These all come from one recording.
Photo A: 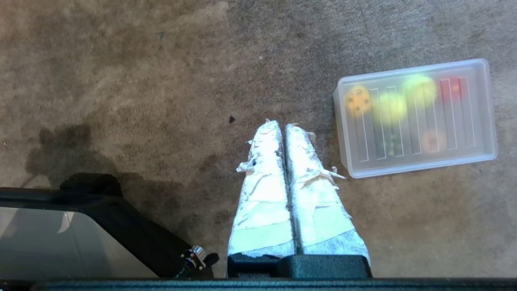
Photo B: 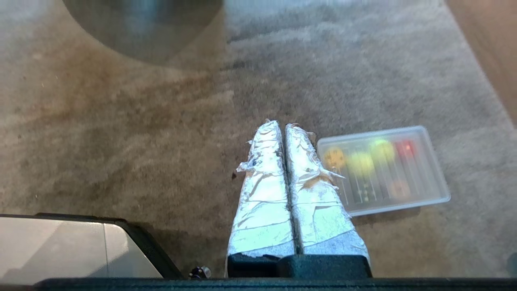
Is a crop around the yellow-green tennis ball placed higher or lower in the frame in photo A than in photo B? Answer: higher
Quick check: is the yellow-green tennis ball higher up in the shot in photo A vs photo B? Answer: yes
